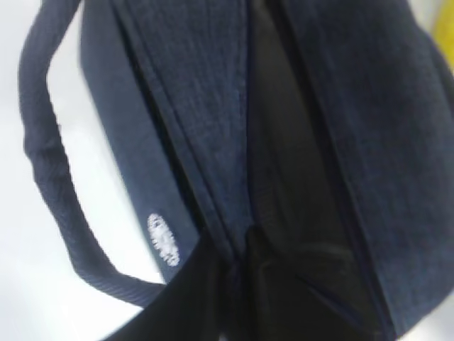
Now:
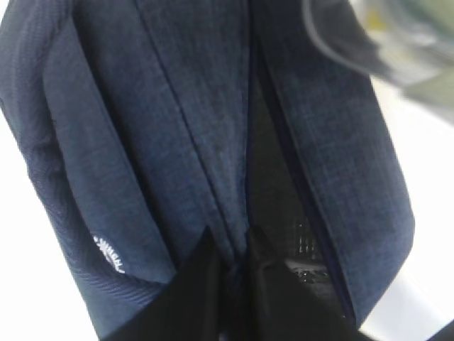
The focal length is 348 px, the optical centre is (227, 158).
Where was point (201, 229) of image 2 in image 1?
moved
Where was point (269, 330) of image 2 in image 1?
on the gripper
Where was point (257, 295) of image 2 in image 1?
on the gripper
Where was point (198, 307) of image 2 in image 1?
on the gripper
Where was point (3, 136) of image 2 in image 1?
[71, 112]
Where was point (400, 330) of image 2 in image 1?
out of view
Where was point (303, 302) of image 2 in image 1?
on the gripper
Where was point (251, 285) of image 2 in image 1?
on the gripper
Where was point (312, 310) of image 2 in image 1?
on the gripper
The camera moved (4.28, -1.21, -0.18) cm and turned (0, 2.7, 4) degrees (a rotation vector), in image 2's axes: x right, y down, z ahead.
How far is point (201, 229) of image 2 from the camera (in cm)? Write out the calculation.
In image 1: it moved, so can't triangulate
Depth ≈ 10.6 cm
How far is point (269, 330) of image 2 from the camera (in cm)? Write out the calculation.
In image 1: it moves with the camera, so can't triangulate
Depth ≈ 6.4 cm
